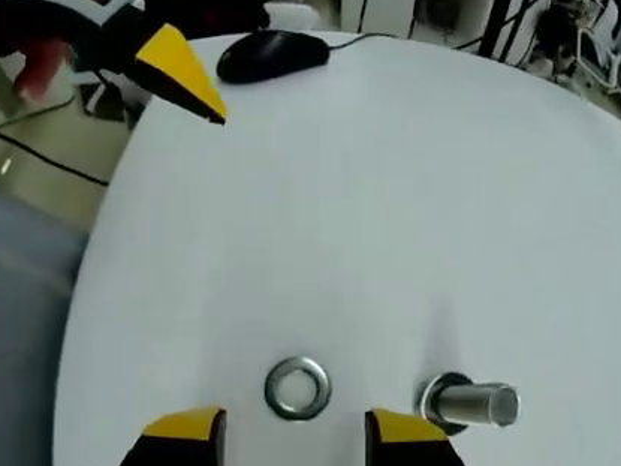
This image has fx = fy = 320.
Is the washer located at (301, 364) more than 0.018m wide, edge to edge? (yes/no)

Yes.

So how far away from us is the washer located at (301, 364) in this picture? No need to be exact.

Looks like 6in.

